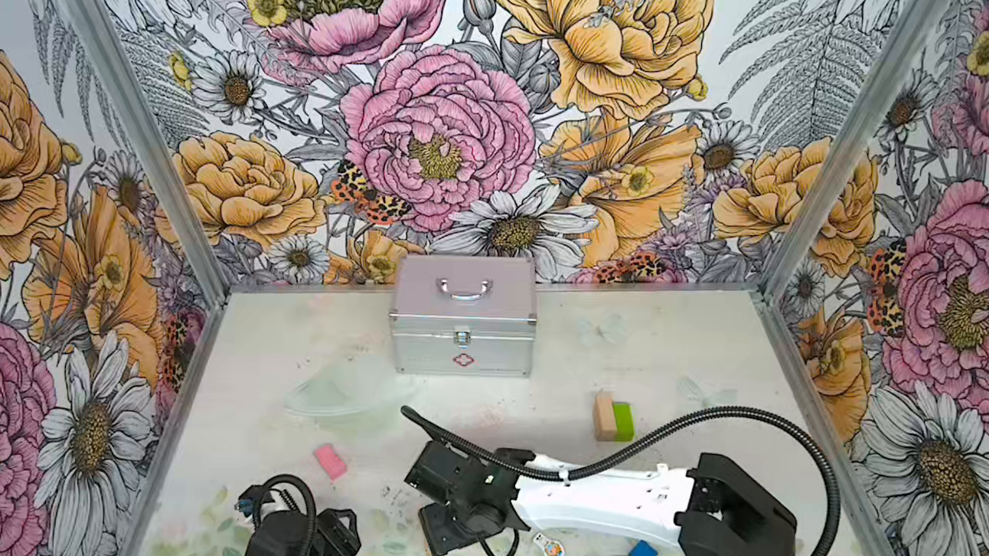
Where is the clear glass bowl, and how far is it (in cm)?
(355, 402), 106.7 cm
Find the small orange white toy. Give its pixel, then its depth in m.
(553, 550), 0.867 m
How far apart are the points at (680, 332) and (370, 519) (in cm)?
70.9
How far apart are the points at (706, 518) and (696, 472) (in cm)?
5.1
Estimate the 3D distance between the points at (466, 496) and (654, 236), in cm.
75.5
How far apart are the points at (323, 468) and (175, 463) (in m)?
0.253
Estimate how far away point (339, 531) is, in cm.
72.1
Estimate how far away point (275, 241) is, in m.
1.186
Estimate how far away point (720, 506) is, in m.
0.548
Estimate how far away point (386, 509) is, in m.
0.921
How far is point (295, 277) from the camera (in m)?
1.266
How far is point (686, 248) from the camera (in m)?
1.212
